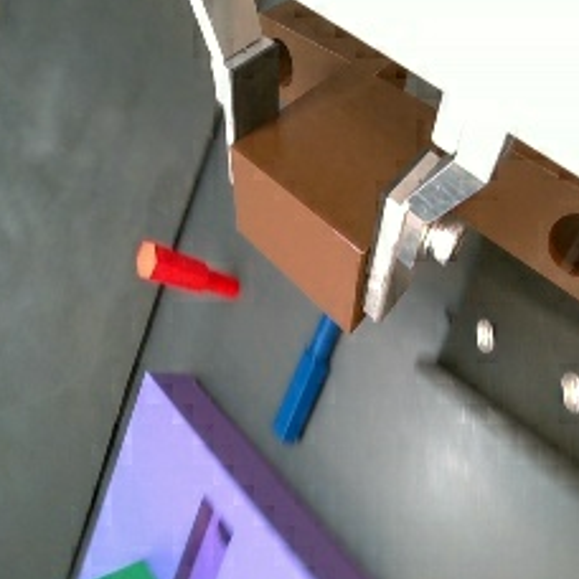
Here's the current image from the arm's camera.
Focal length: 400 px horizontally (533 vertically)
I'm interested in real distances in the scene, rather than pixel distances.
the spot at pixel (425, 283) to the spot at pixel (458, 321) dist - 3cm
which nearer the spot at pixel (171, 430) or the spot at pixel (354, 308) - the spot at pixel (354, 308)
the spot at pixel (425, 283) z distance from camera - 28cm
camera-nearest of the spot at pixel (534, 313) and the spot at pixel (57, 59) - the spot at pixel (534, 313)
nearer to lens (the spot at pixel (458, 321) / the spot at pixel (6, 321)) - the spot at pixel (458, 321)
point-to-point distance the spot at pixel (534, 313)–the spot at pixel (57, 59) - 42cm
